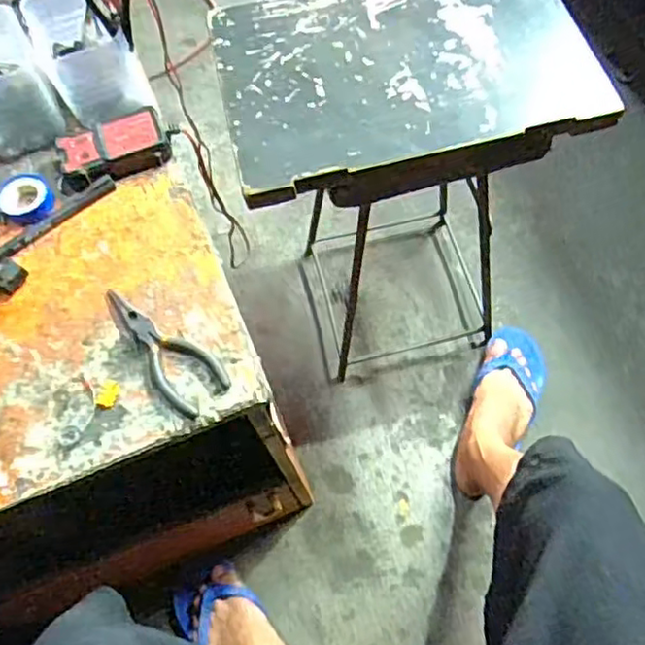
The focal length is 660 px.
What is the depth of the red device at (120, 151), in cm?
67.3
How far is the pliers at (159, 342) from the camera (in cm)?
58.0
